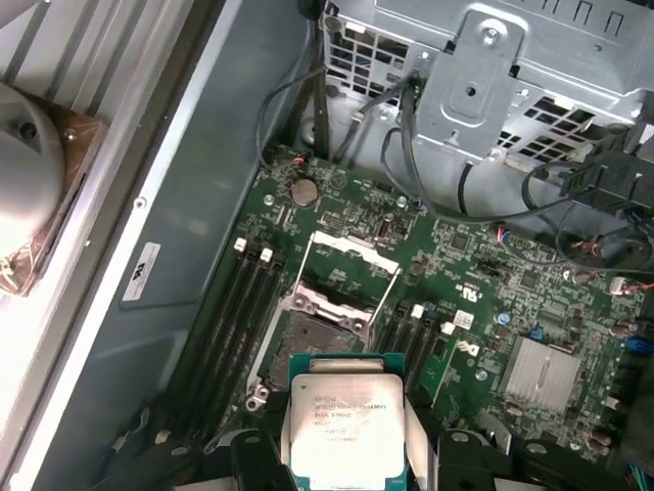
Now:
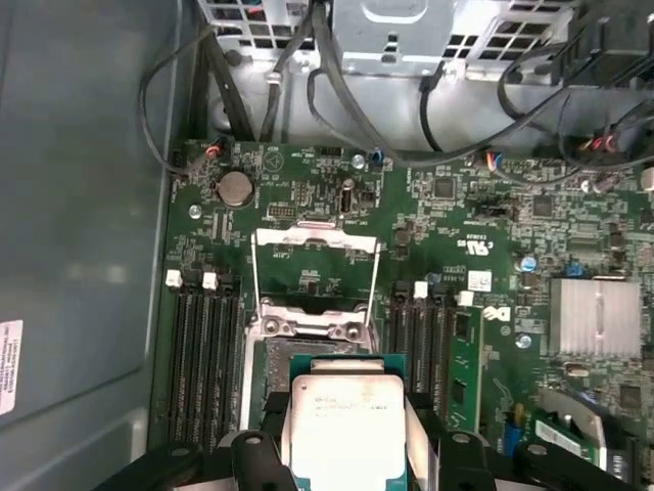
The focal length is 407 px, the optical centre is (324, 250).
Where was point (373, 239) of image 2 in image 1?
[396, 264]
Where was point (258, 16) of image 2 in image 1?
[362, 73]
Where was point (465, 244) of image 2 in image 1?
[461, 289]
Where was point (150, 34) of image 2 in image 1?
[282, 63]
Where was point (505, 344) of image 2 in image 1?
[467, 372]
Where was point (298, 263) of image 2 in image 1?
[333, 262]
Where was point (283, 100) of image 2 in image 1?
[359, 135]
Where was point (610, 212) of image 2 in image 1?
[579, 300]
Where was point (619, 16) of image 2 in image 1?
[615, 168]
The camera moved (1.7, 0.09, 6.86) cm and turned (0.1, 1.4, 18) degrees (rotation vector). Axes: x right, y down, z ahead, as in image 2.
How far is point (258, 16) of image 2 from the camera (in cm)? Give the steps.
In image 1: (362, 73)
Lens distortion: small
With the camera's turn undone = (362, 73) rotated by (-0.1, -1.4, -18) degrees = (296, 72)
Shift in y = 72 - 16 = 56 px
Pixels from centre = 72 - 250 = -178 px
Depth = (focal length * move down - pixels from centre * move ahead) / shift = (407 * 0.09 - (-178) * 6.86) / 56 = (36.63 - (-1221.08)) / 56 = 1257.71 / 56 = 22.5 cm
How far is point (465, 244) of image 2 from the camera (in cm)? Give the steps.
In image 1: (461, 289)
Lens distortion: small
With the camera's turn undone = (461, 289) rotated by (-0.1, -1.4, -18) degrees = (456, 247)
Shift in x = 456 - 465 = -9 px, too small to triangulate
Estimated depth ≈ 23.5 cm
